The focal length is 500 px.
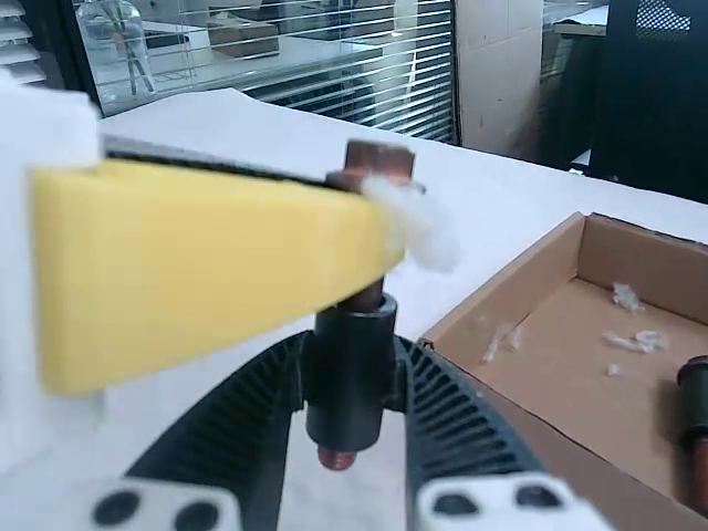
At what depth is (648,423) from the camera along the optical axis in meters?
0.224

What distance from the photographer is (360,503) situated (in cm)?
19.4

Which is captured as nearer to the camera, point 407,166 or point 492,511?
point 492,511

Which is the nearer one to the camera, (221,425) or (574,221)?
(221,425)

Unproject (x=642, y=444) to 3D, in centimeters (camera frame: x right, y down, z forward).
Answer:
(12.1, 7.6, 21.5)

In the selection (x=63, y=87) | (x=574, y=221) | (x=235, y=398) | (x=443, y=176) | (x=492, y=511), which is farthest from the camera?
(x=63, y=87)

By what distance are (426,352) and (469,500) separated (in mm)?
48

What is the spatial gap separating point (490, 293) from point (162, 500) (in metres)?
0.209

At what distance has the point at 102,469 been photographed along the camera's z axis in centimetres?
20.9

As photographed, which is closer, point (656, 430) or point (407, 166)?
point (407, 166)

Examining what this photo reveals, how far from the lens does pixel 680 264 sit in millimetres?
274

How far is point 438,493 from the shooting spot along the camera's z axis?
0.076 metres

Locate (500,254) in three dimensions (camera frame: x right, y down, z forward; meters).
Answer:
(0.096, -0.008, 0.340)

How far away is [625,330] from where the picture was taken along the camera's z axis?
0.897 feet

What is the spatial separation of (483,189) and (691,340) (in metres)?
0.201

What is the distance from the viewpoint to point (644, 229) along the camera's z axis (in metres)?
0.283

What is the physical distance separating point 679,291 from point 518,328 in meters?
0.093

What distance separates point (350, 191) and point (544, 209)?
1.072 ft

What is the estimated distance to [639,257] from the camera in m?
0.285

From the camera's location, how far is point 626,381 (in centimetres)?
24.4

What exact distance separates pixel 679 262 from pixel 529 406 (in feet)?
0.412

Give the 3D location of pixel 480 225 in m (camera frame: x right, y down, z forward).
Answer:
(0.091, -0.031, 0.375)

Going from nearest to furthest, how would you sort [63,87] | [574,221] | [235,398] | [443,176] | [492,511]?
[492,511]
[235,398]
[574,221]
[443,176]
[63,87]
